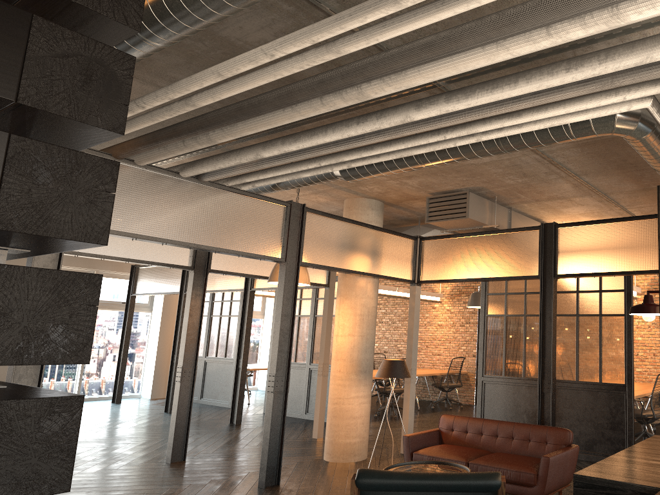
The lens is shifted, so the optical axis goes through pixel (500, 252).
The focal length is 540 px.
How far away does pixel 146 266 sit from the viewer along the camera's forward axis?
10.7 metres

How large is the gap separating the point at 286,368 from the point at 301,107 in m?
3.06

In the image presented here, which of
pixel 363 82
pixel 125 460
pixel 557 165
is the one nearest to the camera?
pixel 363 82

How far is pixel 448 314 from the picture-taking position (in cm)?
1256

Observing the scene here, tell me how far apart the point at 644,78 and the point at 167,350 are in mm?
12466

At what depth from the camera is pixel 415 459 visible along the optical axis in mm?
5126

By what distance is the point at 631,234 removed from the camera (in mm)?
5598

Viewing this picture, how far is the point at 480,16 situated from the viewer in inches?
112

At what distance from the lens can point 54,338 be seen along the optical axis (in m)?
1.64

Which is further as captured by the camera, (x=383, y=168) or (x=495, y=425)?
(x=495, y=425)

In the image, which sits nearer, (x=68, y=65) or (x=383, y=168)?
(x=68, y=65)

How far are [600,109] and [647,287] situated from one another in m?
7.61

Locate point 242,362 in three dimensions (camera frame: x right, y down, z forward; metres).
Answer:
(-4.14, 1.76, 8.61)

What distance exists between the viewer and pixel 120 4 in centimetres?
186

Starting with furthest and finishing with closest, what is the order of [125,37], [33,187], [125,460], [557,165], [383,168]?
[125,460], [557,165], [383,168], [125,37], [33,187]

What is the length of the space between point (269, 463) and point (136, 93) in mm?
3387

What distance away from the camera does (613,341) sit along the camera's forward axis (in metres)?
6.59

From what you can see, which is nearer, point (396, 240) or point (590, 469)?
point (590, 469)

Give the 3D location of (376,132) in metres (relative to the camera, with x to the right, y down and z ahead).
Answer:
(-0.82, -0.79, 3.52)

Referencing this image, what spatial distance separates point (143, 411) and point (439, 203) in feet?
24.4

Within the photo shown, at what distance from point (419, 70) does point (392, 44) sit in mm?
589

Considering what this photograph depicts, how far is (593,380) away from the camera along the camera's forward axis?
21.8 ft

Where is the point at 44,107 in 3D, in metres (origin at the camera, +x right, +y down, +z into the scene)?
(-1.41, -0.45, 1.66)
